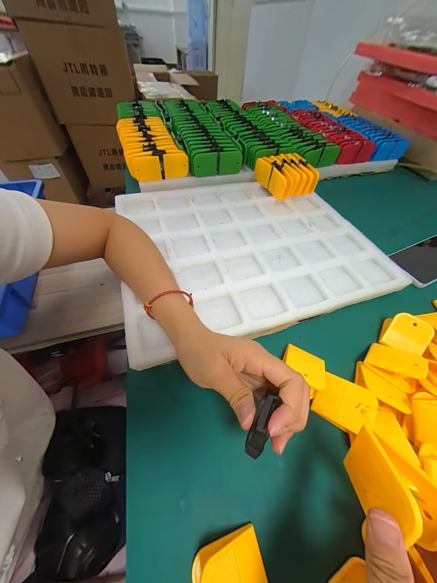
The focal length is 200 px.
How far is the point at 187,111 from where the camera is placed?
58.3 cm

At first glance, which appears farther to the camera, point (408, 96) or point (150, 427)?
point (408, 96)

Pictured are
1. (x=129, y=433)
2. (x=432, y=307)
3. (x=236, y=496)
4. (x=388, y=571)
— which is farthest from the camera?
(x=432, y=307)

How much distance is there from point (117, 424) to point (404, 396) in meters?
0.399

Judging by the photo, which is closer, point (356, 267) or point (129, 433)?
point (129, 433)

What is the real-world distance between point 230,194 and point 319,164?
0.895 ft

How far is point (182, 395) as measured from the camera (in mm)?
230

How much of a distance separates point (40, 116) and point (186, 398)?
5.501 feet

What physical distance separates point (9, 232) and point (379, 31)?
1141mm

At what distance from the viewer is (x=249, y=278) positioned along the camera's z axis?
30.6 centimetres

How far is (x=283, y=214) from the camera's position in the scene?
1.361ft

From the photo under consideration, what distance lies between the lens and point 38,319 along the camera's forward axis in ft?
1.255

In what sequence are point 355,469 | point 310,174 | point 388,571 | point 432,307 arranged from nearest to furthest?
point 388,571 → point 355,469 → point 432,307 → point 310,174

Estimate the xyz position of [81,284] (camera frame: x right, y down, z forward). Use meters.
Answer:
(-0.297, -0.014, 0.435)

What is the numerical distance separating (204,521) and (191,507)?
1.5 centimetres

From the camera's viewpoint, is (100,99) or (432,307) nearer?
(432,307)

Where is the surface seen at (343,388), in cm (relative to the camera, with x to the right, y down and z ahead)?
(14.1, 11.0, 22.8)

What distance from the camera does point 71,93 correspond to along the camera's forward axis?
1151mm

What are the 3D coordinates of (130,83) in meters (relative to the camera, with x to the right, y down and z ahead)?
(-0.508, -1.201, 1.163)

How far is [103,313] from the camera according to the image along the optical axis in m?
0.393

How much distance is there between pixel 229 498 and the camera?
7.36 inches

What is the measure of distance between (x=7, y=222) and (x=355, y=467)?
335 mm

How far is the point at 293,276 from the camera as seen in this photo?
32.3cm
